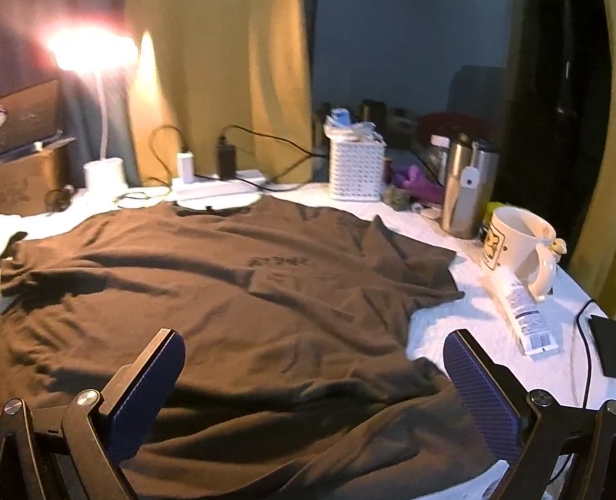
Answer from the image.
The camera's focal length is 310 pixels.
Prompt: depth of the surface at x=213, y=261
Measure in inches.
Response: 14.4

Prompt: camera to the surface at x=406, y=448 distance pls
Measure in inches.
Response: 6.9

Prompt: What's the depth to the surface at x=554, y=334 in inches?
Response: 10.4

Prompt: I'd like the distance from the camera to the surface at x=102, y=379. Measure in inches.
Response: 7.9

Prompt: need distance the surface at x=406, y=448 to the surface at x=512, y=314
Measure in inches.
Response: 8.0

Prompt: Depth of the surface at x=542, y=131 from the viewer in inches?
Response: 28.4

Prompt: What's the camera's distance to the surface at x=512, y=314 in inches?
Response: 11.2

